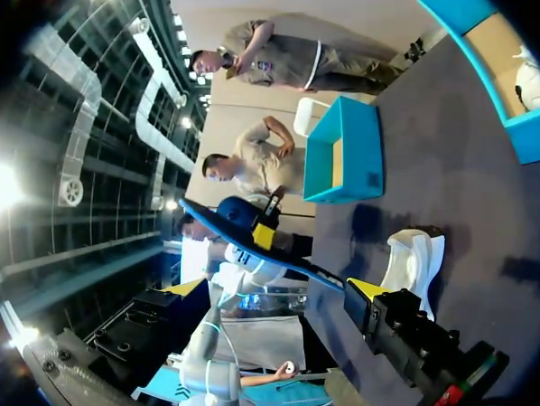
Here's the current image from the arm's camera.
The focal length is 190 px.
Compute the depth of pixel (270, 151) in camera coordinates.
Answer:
around 1.29 meters
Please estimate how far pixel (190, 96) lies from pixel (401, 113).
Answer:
around 6.51 meters
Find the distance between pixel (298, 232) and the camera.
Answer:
around 2.13 meters
